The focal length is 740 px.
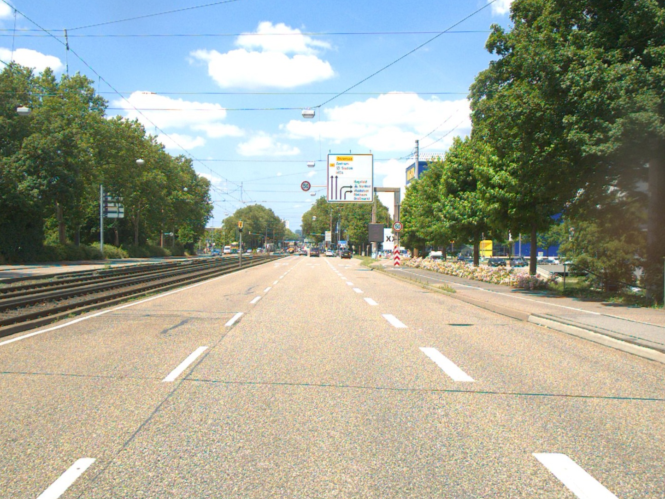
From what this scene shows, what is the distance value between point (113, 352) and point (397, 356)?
378 cm

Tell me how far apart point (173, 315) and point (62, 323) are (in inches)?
88.9

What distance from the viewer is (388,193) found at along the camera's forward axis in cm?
5583

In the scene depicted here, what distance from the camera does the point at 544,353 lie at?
10.5 metres

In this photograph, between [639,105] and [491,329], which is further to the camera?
[639,105]

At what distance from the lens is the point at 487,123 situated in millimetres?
23930

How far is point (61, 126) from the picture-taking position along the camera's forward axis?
185ft

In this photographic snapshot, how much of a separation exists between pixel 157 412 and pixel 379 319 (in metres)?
9.01

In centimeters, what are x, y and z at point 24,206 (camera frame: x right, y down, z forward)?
(-2199, -289, 5293)

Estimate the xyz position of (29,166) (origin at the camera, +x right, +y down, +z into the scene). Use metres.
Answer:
(-22.21, -5.77, 54.28)

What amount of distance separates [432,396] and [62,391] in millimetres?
3606

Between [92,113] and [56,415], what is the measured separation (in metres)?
64.4

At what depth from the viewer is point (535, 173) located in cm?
2560

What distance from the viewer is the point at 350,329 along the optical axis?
1329 centimetres

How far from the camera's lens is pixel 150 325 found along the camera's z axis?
524 inches

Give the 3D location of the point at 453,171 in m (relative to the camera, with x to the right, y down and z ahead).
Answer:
(7.00, -4.29, 43.00)

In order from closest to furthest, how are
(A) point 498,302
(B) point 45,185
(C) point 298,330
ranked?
1. (C) point 298,330
2. (A) point 498,302
3. (B) point 45,185

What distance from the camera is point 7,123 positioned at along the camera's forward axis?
5432 cm

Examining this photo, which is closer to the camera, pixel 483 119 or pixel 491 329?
pixel 491 329

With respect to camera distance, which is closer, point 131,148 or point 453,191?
point 453,191

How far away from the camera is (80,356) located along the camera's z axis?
31.1 feet

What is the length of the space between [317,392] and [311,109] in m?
31.8

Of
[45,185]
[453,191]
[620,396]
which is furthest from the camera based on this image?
[45,185]
